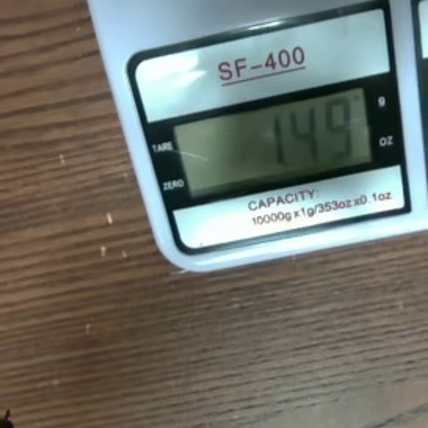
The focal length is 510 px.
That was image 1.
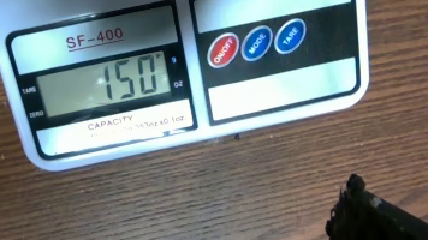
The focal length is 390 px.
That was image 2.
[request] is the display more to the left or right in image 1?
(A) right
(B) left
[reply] (A)
